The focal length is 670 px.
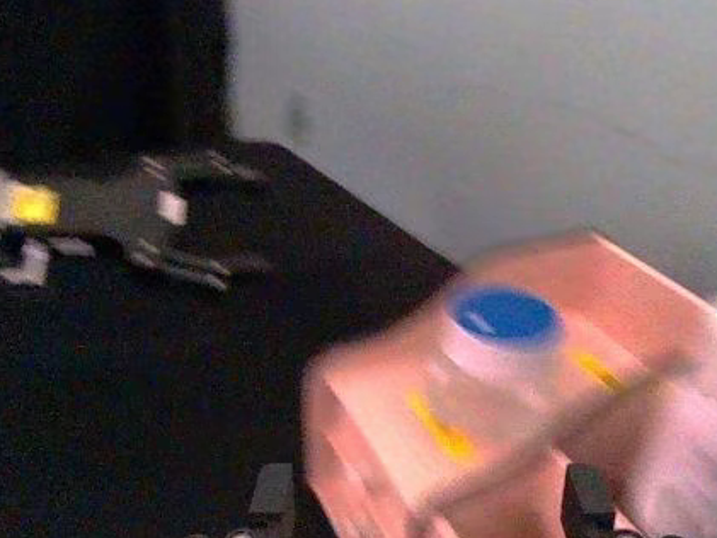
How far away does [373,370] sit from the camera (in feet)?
1.180

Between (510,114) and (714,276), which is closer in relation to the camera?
(714,276)

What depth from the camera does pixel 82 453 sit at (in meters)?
0.418

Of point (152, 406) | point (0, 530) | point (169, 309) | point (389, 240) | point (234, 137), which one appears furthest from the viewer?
point (234, 137)

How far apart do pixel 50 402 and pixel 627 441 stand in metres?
0.365

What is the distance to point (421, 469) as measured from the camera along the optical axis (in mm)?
300

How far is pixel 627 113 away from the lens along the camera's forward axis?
437 mm

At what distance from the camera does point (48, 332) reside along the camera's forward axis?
52.7 cm

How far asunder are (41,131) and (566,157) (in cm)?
73.7

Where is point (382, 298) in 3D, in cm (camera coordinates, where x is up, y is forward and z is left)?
(-2.6, 58.6, -2.2)

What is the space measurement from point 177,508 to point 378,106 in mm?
456

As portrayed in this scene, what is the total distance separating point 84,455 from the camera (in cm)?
41.7

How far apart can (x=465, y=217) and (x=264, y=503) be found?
49.8 centimetres

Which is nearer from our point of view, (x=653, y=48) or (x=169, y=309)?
(x=653, y=48)

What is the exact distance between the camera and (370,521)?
0.339 meters

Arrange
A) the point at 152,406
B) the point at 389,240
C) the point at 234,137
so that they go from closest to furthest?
the point at 152,406 → the point at 389,240 → the point at 234,137

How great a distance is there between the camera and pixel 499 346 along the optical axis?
283 millimetres

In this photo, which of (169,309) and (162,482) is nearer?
(162,482)

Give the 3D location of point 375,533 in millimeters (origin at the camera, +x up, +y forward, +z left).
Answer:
(-134, 339, -9)

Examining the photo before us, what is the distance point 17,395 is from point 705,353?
0.428 metres

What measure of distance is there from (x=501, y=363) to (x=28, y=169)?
0.851 metres

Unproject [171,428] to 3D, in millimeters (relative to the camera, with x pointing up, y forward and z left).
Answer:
(-103, 439, 120)

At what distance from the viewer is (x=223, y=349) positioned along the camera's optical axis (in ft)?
1.687
